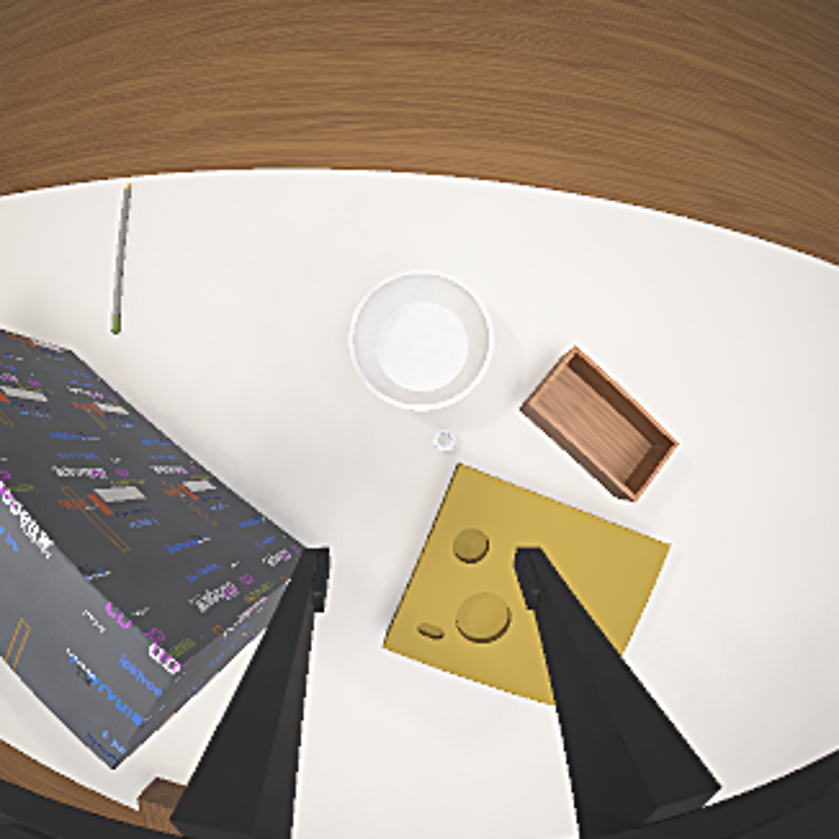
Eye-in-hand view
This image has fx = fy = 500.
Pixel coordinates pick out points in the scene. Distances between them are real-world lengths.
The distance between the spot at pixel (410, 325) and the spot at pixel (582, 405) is 12.4 cm.
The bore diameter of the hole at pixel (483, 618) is 3.3 cm.
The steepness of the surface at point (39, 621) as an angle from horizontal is 0 deg.
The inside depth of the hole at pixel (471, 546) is 1.3 cm.
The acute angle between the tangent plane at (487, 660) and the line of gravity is 90 deg.
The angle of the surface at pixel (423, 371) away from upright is 90 deg.
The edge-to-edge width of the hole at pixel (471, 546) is 2.1 cm.
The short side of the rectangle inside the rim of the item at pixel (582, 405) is 4.1 cm.
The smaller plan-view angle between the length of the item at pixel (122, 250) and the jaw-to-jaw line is 85 deg.
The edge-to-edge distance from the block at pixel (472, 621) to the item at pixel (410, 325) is 3.4 cm.
